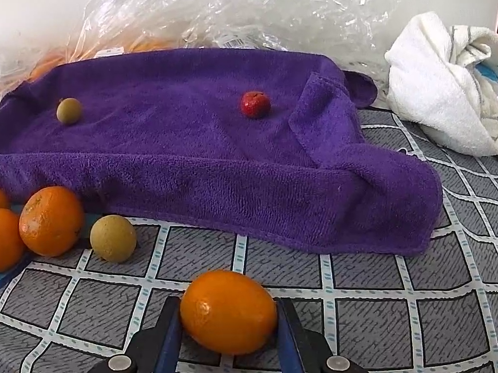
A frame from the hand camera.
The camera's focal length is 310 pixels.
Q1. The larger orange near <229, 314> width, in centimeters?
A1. approx. 3.5cm

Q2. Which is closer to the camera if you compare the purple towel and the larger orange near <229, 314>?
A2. the larger orange

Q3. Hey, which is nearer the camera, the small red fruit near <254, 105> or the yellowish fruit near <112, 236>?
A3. the yellowish fruit

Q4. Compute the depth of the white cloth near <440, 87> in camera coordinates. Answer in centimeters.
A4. approx. 18.4cm

